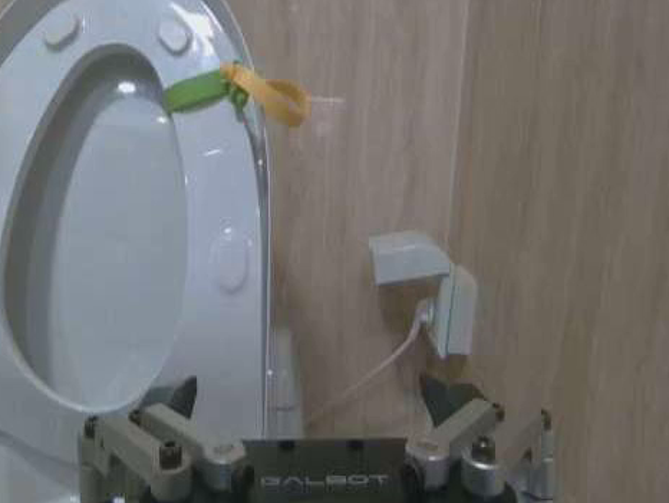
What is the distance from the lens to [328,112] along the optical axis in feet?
2.65

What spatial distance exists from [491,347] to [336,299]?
0.30 metres

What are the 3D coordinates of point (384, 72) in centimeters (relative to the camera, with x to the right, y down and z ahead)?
(8.3, -23.0, 80.5)

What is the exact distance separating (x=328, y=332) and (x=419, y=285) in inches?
7.00

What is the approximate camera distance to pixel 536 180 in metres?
0.56

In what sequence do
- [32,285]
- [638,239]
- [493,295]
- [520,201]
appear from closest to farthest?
[638,239] < [32,285] < [520,201] < [493,295]

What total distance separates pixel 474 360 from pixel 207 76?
18.95 inches

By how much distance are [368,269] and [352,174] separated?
0.13m

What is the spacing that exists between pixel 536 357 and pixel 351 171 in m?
0.40

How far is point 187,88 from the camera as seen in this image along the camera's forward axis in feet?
1.61

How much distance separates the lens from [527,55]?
1.960ft

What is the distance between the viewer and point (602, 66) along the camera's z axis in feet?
1.50

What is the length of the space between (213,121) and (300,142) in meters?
0.33

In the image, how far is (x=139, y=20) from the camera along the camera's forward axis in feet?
1.66

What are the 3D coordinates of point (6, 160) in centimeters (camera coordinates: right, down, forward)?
(-35.9, -7.5, 47.4)

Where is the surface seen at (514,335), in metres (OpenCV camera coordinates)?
(0.218, 0.077, 0.587)

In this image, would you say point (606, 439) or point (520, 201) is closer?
point (606, 439)

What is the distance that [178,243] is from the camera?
0.54 m

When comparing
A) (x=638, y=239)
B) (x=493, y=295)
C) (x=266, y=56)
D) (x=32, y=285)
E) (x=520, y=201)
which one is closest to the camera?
(x=638, y=239)

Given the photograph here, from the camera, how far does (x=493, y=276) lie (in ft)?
2.17

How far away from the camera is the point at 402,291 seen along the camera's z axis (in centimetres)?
86.3

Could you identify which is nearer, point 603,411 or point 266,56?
point 603,411

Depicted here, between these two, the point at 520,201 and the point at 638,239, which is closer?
the point at 638,239
